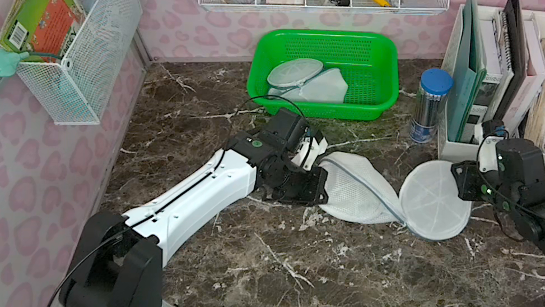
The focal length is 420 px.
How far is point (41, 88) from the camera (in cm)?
73.9
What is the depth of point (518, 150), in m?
0.64
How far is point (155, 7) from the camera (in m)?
1.14
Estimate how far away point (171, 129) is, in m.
1.08
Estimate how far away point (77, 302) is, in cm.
45.0
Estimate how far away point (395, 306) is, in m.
0.81
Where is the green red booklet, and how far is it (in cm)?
(45, 17), 74.7 cm
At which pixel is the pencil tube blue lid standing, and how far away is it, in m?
(437, 83), 0.902 m
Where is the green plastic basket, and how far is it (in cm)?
(345, 73), 119.9 cm
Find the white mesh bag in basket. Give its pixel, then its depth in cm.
(298, 79), 108.2 cm
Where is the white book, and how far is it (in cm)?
(534, 46), 89.0 cm
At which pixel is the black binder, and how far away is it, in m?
(514, 21), 0.865 m
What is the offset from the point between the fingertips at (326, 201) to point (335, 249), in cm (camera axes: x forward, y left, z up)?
5.2, -2.0, -11.3
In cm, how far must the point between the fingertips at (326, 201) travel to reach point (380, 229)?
16.2
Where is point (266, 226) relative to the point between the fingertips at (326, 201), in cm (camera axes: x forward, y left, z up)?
8.8, 12.9, -7.7
